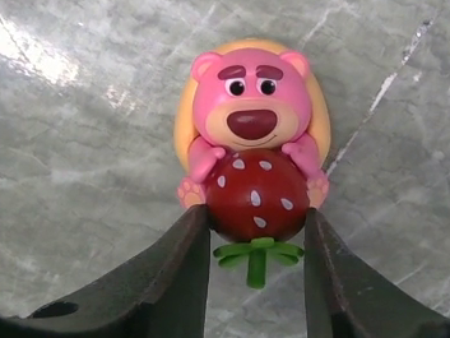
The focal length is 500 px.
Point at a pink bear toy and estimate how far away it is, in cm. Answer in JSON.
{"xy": [254, 96], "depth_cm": 14.5}
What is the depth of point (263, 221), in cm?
14.1
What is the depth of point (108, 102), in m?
0.178
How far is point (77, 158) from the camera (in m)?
0.183
